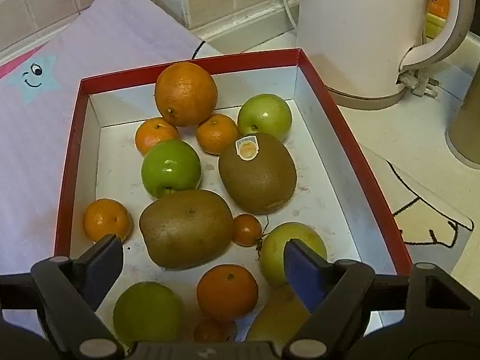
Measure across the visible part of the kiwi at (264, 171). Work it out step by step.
Real span ≈ 5.5 cm
Opposite edges: (227, 191), (291, 158)
Span in the image = sqrt((291 - 227)^2 + (191 - 158)^2) = 72 px
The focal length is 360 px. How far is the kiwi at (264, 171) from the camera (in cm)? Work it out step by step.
Depth = focal length * real span / span in the image = 360 * 5.5 / 72 = 27.5 cm
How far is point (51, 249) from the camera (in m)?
0.282
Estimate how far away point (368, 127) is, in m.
0.377
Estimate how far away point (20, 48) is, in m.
0.471
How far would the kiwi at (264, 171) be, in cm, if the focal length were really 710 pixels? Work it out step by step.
Depth = focal length * real span / span in the image = 710 * 5.5 / 72 = 54.2 cm
